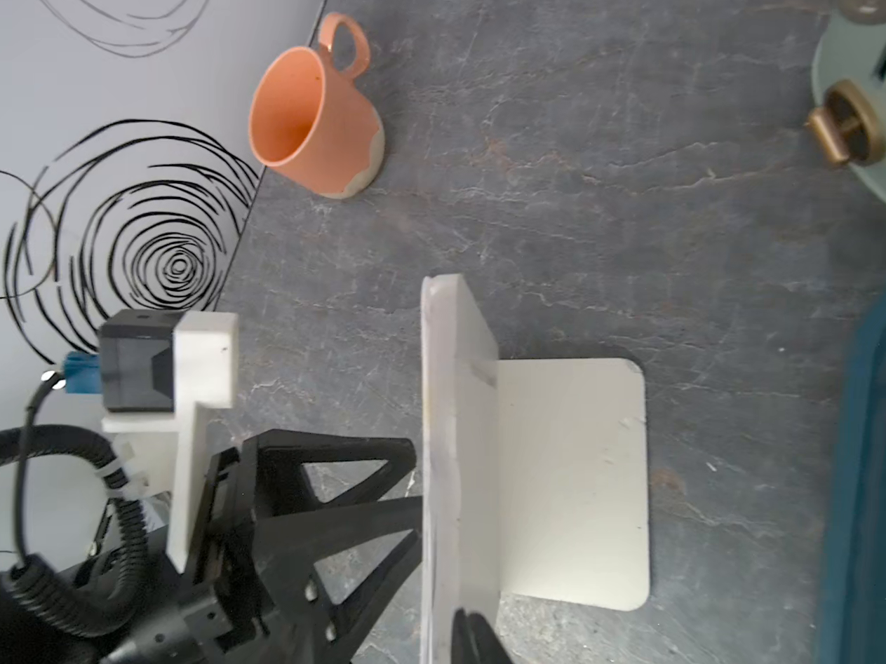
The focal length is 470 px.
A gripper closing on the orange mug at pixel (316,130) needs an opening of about 104 mm.
